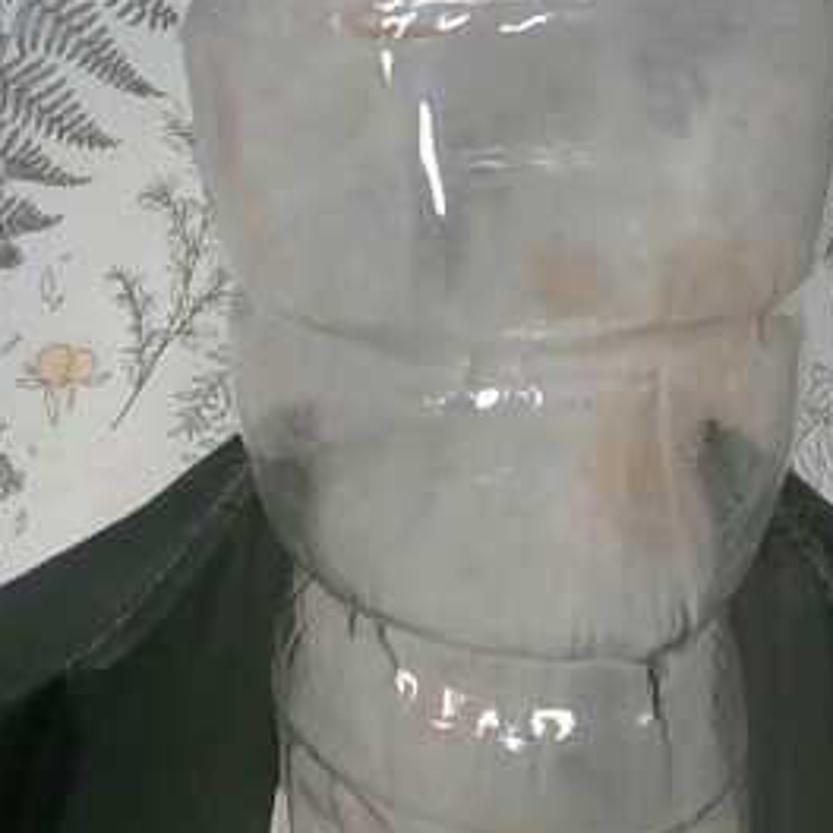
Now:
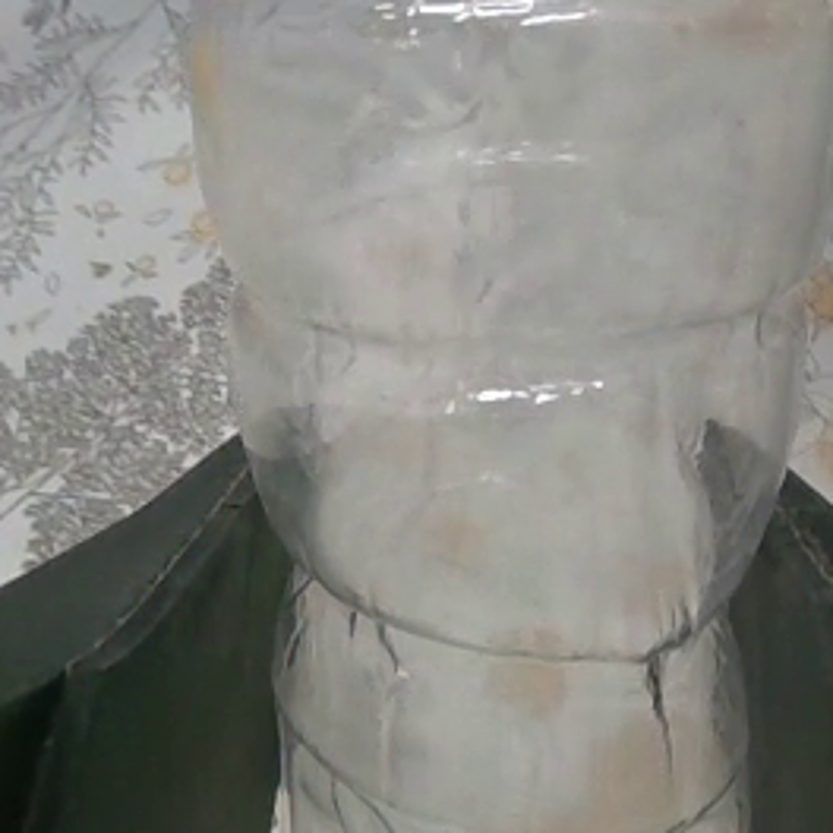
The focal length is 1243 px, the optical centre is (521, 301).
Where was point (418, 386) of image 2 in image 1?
moved
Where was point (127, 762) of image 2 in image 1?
on the gripper
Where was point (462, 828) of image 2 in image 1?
moved
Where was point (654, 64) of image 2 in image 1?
moved
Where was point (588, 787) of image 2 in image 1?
moved
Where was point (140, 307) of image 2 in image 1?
out of view
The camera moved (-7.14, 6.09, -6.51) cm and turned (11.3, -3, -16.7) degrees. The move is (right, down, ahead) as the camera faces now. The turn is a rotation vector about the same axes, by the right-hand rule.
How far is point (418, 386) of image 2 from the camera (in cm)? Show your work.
Same point in image 1: it moved, so can't triangulate
Depth ≈ 9.7 cm
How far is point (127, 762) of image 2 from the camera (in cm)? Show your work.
Same point in image 1: it moves with the camera, so can't triangulate
Depth ≈ 8.4 cm
